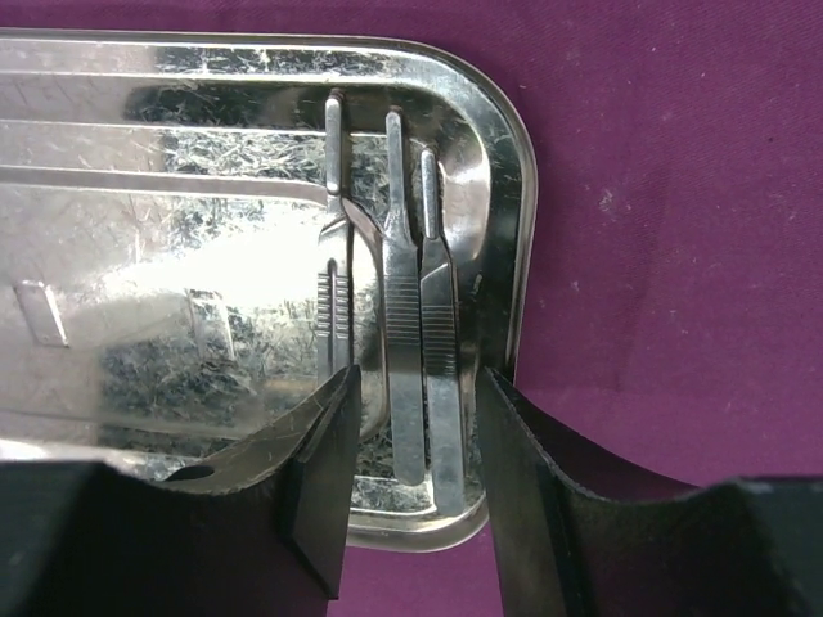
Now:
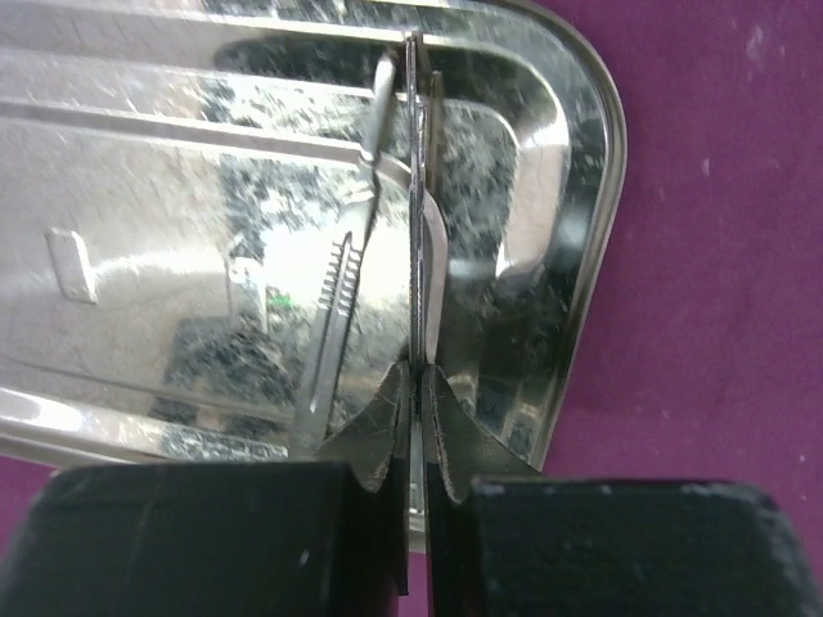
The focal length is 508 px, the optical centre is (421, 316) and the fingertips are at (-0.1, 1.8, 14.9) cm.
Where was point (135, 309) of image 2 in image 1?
[107, 348]
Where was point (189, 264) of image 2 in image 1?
[154, 302]
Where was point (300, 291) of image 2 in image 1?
[260, 318]
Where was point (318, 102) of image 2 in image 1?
[256, 143]
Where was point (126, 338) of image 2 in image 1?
[101, 377]
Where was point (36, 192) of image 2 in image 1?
[2, 247]
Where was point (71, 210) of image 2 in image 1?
[35, 261]
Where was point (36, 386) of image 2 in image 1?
[19, 431]
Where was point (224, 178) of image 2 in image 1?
[176, 219]
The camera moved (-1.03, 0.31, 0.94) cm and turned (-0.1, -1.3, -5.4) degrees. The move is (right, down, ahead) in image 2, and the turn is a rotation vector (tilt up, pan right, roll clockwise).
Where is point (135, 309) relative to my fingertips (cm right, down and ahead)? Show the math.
In image 1: (107, 348)
Lens distortion: small, but there's too little parallax to triangulate reliably
Depth by eye ≈ 15.8 cm
Right of the camera = (x - centre x) · depth / focal length = (135 - 421) · 15.8 / 508 = -8.9 cm
Down from the camera = (y - centre y) · depth / focal length = (309 - 316) · 15.8 / 508 = -0.2 cm
Offset = (right, down, depth) - fingertips = (-8.9, -0.2, 15.8) - (-0.1, 1.8, 14.9) = (-8.8, -2.0, 0.9) cm
Would the fingertips close on that exact spot? no
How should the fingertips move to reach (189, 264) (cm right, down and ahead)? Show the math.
In image 1: (154, 302)
Lens distortion: small, but there's too little parallax to triangulate reliably
Depth by eye ≈ 14.6 cm
Right of the camera = (x - centre x) · depth / focal length = (189 - 421) · 14.6 / 508 = -6.7 cm
Down from the camera = (y - centre y) · depth / focal length = (264 - 316) · 14.6 / 508 = -1.5 cm
Offset = (right, down, depth) - fingertips = (-6.7, -1.5, 14.6) - (-0.1, 1.8, 14.9) = (-6.6, -3.3, -0.3) cm
Would the fingertips close on that exact spot? no
